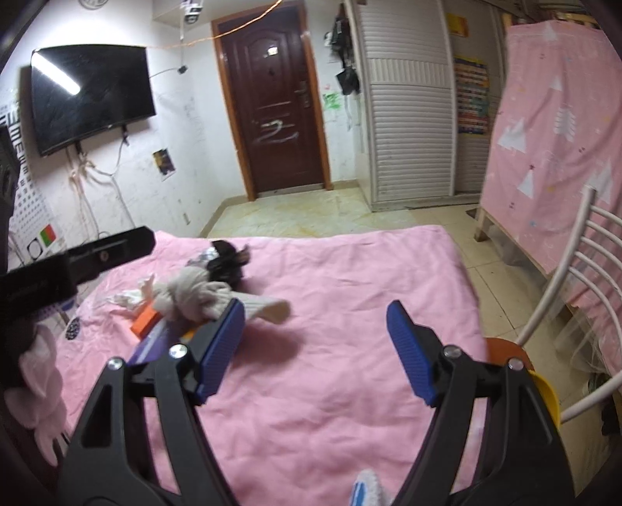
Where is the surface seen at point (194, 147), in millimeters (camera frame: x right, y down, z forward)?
(-1105, -895, 1862)

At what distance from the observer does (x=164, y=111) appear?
1.35 m

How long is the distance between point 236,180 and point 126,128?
4.759 ft

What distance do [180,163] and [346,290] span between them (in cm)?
192.8

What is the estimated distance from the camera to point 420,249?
0.900ft

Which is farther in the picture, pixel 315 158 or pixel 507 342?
pixel 315 158

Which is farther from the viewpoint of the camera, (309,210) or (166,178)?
(309,210)

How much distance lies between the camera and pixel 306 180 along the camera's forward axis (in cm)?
244.2

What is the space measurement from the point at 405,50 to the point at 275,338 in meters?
1.89

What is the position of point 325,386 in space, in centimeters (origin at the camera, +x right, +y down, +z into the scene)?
(0.8, 11.0, 16.4)

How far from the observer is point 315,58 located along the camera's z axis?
1697 mm

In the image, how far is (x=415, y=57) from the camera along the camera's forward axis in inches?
47.75

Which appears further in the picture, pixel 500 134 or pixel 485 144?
pixel 485 144

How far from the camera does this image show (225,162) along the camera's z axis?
88.97 inches

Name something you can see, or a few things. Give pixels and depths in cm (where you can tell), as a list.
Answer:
- orange seat (505,348): 42.6 cm
- yellow bin (546,393)
- wall TV (89,93)
- white metal chair (561,273)

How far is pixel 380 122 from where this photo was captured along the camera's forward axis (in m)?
1.52

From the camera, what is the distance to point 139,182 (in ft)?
3.78

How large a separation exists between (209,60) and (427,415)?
8.694 ft
